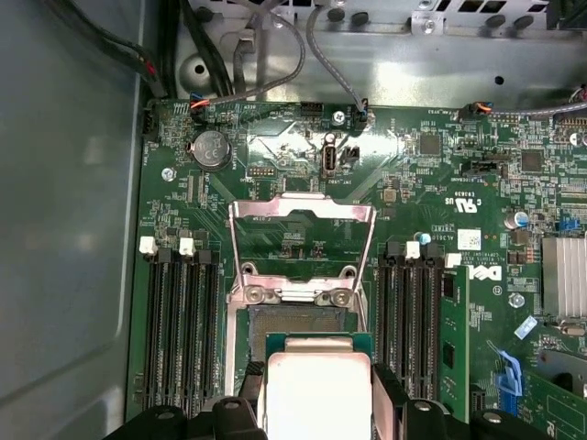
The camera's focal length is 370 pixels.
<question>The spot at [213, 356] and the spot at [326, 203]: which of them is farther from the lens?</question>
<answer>The spot at [213, 356]</answer>
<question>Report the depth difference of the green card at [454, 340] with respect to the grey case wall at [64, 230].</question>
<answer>35 mm</answer>
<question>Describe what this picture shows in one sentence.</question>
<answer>A gripper holds a processor chip with a shiny metal top over an open socket on a green circuit board inside a metal computer case.</answer>
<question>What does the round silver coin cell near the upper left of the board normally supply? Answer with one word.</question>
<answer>Power</answer>
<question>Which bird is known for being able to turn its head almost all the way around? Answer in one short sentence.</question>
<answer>The owl is known for turning its head almost all the way around.</answer>
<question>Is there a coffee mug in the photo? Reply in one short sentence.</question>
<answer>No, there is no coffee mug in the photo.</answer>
